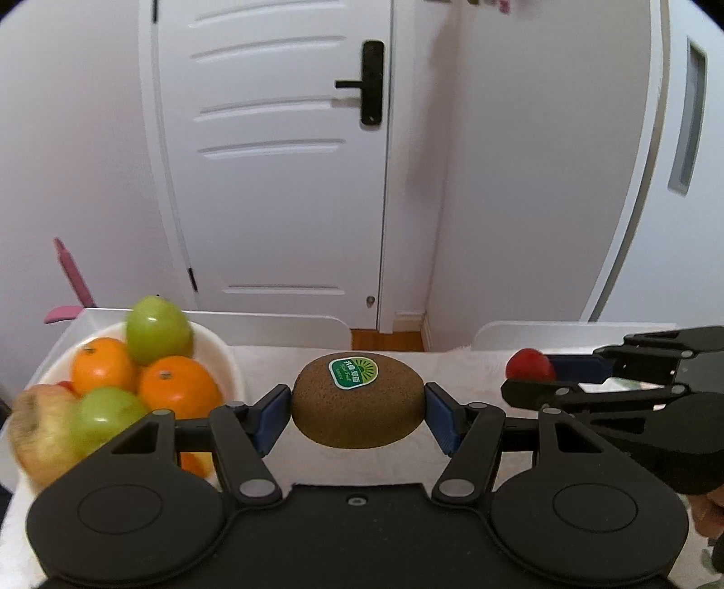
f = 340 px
Give me the width of the brown kiwi seen at (375, 414), please.
a: 109mm b: 55mm c: 27mm d: 14mm
Answer: b
The brown kiwi seen at (375, 414) is how far from the smooth white bowl seen at (212, 352)?
a: 159mm b: 249mm
Answer: a
Please tell me the depth of the smooth white bowl as seen from the camera.
a: 97mm b: 235mm c: 365mm d: 151mm
Answer: b
